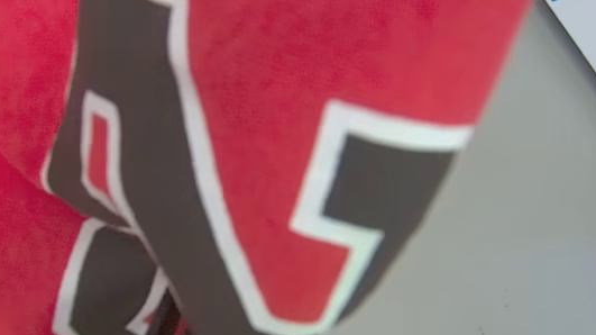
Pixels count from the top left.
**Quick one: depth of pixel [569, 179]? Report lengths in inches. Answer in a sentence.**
That's 30 inches.

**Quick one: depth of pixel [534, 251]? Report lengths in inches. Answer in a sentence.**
The depth is 29 inches.

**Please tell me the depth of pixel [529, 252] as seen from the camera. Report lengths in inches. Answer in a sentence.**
I'd say 29 inches.

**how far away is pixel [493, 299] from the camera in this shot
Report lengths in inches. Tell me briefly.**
Somewhere near 27 inches.

